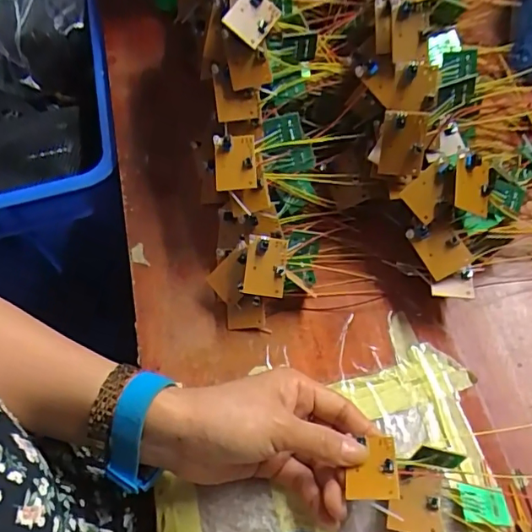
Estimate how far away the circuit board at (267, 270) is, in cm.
39.5
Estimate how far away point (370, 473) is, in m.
0.309
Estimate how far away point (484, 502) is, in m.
0.320
